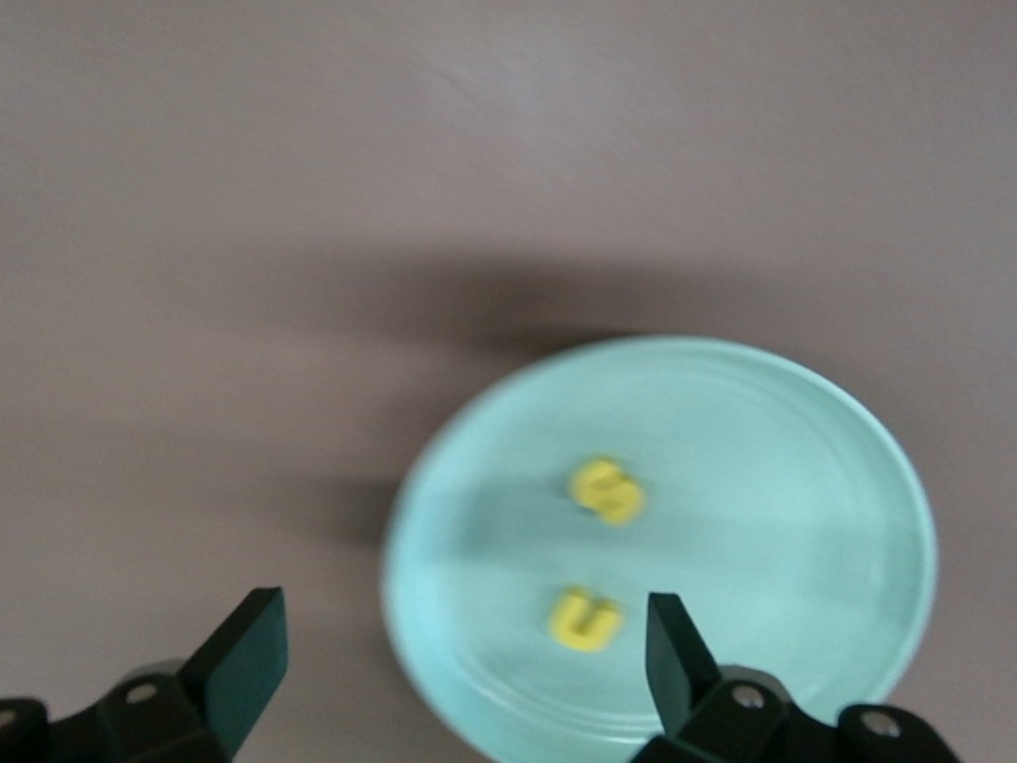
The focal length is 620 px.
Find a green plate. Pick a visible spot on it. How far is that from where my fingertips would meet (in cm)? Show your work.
Where the fingertips would meet: at (472, 607), depth ≈ 16.4 cm
Green plate: at (796, 460), depth ≈ 22.9 cm
Forward = object depth - fingertip depth = 22.9 - 16.4 = 6.5 cm
Right of the fingertips ≈ 11.7 cm
Down from the fingertips ≈ -3.1 cm
Distance = √(forward² + right² + down²) = √(6.5² + 11.7² + (-3.1)²) = 13.7 cm
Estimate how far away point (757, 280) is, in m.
0.215
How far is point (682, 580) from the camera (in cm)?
24.8
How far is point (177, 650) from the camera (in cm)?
27.2
